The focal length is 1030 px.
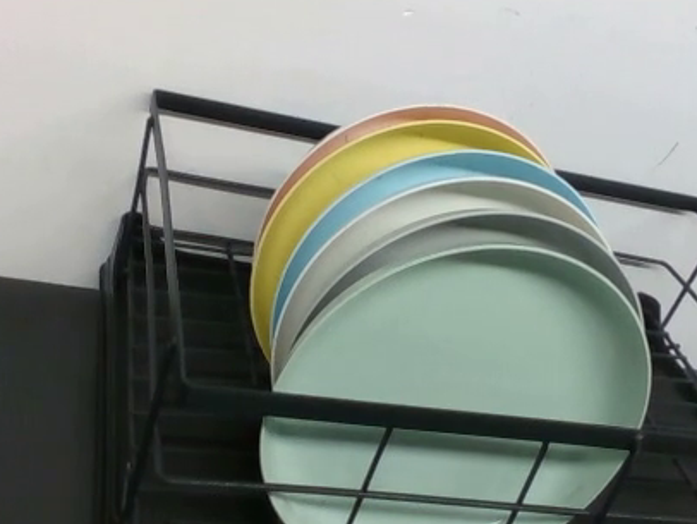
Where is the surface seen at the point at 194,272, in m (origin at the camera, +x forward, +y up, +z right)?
(0.756, -0.008, -0.111)

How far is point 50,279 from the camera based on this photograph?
0.752 metres

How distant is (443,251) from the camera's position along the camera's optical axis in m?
0.463

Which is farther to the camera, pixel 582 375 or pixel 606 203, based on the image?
pixel 606 203

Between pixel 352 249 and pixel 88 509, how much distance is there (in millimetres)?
195

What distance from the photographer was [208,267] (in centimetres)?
76.8

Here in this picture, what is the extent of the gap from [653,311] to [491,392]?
0.377 meters

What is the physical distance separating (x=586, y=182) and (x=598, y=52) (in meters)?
0.097

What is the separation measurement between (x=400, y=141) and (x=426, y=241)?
4.04 inches

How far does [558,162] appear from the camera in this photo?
779mm

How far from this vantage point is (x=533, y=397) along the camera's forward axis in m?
0.526

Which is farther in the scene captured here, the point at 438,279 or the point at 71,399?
the point at 71,399

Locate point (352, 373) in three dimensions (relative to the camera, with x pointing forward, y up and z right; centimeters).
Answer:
(49.4, -5.4, 0.2)

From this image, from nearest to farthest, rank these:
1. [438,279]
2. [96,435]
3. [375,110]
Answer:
1. [438,279]
2. [96,435]
3. [375,110]

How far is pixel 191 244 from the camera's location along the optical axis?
2.517ft

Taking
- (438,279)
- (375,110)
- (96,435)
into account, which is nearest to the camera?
(438,279)

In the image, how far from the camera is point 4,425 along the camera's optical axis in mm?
574

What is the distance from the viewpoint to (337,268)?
491 mm

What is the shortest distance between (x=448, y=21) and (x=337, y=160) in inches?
7.90

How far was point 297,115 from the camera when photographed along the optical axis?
2.375 feet

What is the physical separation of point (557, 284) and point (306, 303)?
0.121 metres

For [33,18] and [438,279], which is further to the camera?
[33,18]

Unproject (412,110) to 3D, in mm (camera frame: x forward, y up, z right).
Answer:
(584, 85, 36)
